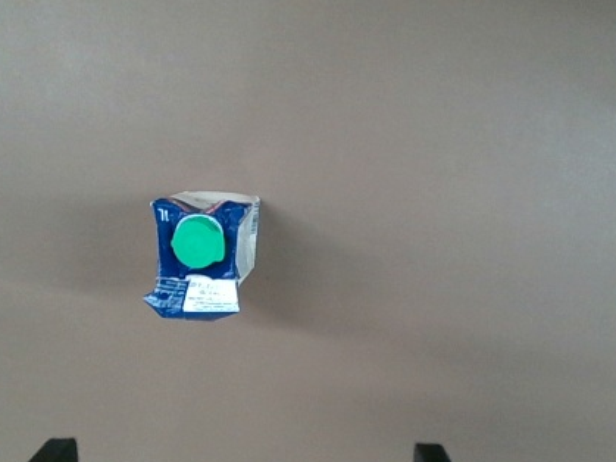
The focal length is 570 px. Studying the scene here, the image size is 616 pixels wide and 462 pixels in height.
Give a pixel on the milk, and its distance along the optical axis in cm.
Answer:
(200,256), 35.5 cm

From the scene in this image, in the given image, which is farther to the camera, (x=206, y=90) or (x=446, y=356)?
(x=446, y=356)

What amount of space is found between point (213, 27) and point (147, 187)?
16.3cm

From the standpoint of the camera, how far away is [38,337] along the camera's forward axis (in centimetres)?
55.7

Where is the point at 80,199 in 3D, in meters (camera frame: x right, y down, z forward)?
(-0.221, -0.030, 0.544)

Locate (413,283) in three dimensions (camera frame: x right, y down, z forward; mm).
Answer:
(105, 52, 570)

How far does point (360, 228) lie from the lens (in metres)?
0.561

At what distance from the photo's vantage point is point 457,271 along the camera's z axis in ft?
1.872

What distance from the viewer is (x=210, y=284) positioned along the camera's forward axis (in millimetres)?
361

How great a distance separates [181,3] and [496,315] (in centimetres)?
43.0

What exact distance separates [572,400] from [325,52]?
434 millimetres

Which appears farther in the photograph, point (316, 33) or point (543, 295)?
point (543, 295)

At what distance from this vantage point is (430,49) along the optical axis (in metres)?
0.546

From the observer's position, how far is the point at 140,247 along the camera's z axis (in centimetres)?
55.2

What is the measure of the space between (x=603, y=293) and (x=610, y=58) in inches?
9.06

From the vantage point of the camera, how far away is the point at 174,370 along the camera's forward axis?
567 mm

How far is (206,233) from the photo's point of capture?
1.159 ft
